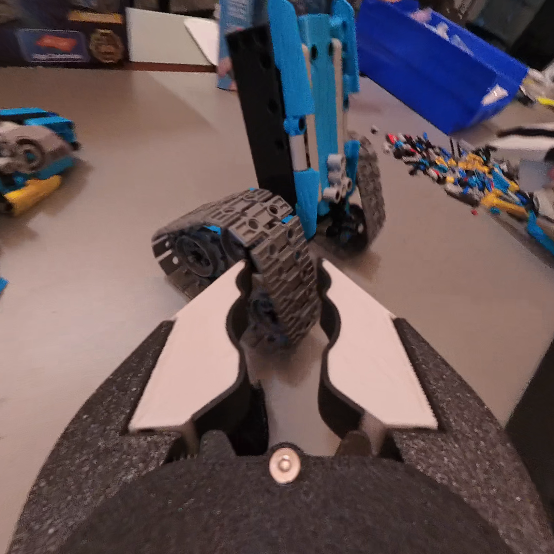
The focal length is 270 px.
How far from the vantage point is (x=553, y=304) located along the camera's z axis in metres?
0.290

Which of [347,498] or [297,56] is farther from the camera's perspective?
[297,56]

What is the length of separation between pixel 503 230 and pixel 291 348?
354 mm

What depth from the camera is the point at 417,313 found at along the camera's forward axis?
0.233m

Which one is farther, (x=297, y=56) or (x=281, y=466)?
(x=297, y=56)

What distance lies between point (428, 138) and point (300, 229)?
1.485ft

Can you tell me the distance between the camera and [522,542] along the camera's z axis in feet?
0.138

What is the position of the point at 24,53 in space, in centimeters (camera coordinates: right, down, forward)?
(-23.5, -20.8, 27.6)

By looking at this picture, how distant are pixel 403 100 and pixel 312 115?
0.523m

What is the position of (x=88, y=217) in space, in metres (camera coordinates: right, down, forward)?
(-0.135, -0.042, 0.206)

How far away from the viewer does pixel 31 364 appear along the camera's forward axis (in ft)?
0.480

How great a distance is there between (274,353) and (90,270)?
0.428 ft

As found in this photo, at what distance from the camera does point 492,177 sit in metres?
0.414

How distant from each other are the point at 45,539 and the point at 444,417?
0.261ft

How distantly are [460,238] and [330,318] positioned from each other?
0.298 m

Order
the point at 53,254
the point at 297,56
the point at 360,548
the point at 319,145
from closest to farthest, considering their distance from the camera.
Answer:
the point at 360,548
the point at 297,56
the point at 319,145
the point at 53,254

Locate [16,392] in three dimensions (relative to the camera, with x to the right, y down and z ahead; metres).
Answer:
(-0.127, 0.057, 0.138)

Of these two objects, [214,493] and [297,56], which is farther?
[297,56]

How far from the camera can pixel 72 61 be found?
0.992 ft

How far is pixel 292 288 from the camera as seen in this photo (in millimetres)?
146

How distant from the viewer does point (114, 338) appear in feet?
0.537

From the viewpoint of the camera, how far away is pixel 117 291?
7.09 inches

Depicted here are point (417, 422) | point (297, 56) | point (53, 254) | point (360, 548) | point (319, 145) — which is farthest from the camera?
point (53, 254)
